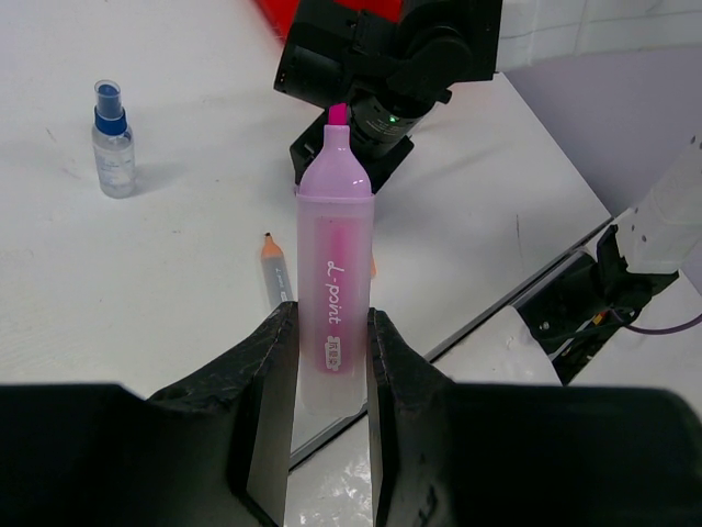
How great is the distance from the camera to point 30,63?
0.436 metres

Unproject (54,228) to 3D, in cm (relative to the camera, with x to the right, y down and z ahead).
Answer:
(-26.6, -3.5, 38.3)

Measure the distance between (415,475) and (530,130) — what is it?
2.647ft

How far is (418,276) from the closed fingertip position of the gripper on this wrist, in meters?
0.384

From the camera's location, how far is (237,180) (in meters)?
0.477

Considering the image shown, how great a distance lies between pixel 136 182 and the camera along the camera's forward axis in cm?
43.0

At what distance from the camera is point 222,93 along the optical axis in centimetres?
51.6

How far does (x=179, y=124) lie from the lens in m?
0.476

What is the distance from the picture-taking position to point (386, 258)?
1.688 ft

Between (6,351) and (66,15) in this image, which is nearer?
(6,351)

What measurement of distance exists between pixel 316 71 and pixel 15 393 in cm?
31.3

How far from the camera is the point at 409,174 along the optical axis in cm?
58.7

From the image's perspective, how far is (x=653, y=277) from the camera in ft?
1.534

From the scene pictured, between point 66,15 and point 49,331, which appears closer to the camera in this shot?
point 49,331

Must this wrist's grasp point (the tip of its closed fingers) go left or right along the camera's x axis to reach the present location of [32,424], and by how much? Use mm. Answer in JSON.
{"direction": "left", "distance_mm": 18}

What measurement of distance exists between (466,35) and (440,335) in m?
0.325

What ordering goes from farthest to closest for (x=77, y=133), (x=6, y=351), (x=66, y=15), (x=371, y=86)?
(x=66, y=15)
(x=77, y=133)
(x=6, y=351)
(x=371, y=86)

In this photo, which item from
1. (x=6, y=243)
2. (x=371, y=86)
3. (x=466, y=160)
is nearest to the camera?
(x=371, y=86)

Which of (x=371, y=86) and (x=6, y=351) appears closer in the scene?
(x=371, y=86)

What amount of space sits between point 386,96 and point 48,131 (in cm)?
33.6

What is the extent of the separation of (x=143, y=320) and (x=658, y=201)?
0.499 metres

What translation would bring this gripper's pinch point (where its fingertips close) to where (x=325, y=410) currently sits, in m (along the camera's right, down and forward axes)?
(-0.003, 0.031, -0.004)

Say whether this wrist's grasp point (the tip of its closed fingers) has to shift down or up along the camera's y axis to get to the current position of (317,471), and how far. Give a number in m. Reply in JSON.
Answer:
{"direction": "down", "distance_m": 0.165}

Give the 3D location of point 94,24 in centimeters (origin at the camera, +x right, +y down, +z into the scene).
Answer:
(-29.2, -27.6, 48.5)

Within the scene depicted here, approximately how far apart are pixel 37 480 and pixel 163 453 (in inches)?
0.75

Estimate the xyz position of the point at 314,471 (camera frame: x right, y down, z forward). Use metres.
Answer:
(-0.033, 0.181, 0.381)

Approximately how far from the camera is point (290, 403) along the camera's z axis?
0.119 m
